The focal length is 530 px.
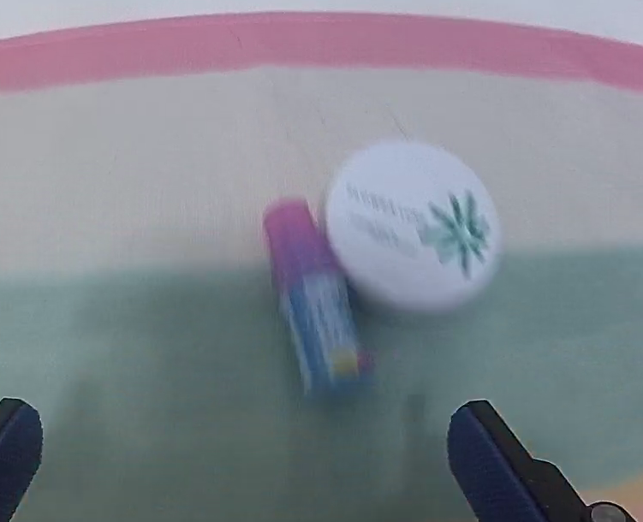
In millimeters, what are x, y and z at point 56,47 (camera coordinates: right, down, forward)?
(-107, -90, 185)

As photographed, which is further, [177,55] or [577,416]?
[177,55]

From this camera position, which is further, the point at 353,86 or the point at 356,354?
the point at 353,86

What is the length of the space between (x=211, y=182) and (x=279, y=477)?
0.095 m

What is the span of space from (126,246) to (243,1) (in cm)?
12.0

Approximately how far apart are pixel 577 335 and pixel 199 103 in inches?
6.14

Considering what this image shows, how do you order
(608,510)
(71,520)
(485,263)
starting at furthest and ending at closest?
(485,263)
(71,520)
(608,510)

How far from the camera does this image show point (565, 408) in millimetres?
155

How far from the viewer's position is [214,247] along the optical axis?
161 millimetres

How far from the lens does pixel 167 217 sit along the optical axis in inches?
6.40

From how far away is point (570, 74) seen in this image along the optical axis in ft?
0.693

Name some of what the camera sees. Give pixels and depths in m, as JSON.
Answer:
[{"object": "round white plastic jar", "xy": [413, 222], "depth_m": 0.155}, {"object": "small tube-shaped stick", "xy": [318, 308], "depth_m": 0.143}]

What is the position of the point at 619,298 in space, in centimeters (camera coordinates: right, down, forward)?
(11.1, 1.3, 17.3)

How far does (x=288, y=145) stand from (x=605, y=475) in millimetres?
158

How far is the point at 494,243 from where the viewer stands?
0.156m

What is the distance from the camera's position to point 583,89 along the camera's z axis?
20.9 cm

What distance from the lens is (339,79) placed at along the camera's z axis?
7.53 inches

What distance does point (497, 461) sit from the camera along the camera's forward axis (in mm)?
95
